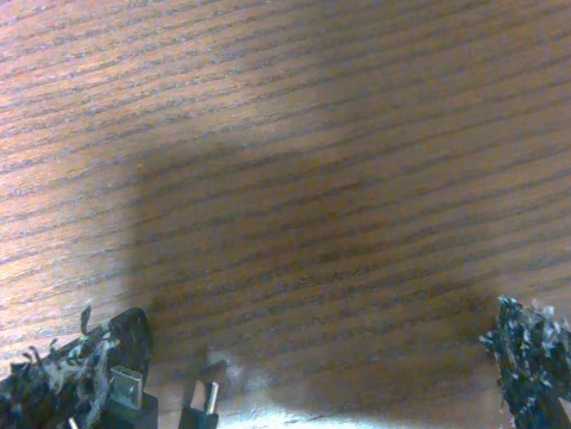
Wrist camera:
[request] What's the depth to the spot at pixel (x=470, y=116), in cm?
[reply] ~9.2 centimeters.
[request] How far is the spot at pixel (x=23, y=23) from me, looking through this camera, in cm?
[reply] ~10.1 centimeters.
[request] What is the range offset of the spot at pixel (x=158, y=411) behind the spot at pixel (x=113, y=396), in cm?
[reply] ~2.4 centimeters.
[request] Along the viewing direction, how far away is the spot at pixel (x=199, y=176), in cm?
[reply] ~9.8 centimeters.
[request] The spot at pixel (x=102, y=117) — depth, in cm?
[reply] ~10.0 centimeters.
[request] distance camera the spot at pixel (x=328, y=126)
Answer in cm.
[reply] ~9.5 centimeters.
